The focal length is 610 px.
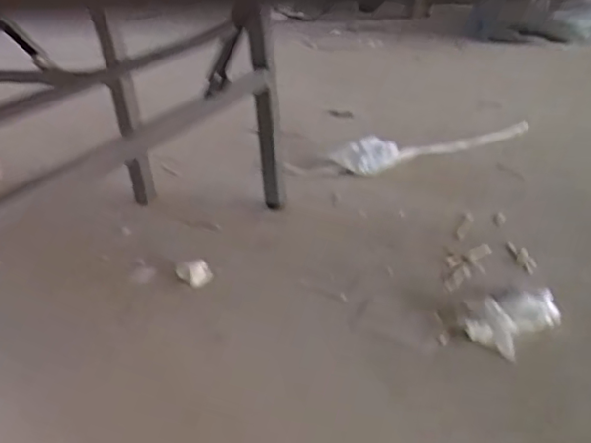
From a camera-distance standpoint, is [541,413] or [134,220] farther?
[134,220]

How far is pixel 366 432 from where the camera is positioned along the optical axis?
1.932 feet

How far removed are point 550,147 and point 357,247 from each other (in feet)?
2.60

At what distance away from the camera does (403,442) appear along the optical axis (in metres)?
0.57

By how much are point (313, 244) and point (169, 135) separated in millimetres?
267

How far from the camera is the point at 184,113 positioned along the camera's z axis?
87.0 cm

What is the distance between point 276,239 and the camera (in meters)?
0.94

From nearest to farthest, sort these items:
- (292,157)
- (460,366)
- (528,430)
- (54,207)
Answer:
(528,430), (460,366), (54,207), (292,157)

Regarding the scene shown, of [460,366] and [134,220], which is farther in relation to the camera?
[134,220]

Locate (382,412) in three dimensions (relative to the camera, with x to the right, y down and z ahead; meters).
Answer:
(0.088, 0.193, 0.614)

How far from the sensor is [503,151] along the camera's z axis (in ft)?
4.57

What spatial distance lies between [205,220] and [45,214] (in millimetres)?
269

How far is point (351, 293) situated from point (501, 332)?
201 mm

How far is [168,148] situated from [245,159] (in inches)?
7.04

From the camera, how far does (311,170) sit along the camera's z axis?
1.22 metres

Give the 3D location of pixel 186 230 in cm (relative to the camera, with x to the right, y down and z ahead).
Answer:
(-18.8, 1.6, 104.3)

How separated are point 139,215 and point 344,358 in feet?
1.87

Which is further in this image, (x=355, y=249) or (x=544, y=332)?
(x=355, y=249)

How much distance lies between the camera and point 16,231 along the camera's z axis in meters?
1.00

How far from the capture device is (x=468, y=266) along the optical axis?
850 millimetres

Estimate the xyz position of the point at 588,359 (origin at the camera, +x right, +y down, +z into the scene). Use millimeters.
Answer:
(315, 149, 654)

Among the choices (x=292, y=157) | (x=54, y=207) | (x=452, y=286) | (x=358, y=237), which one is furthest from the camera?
(x=292, y=157)

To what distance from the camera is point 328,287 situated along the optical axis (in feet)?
2.69
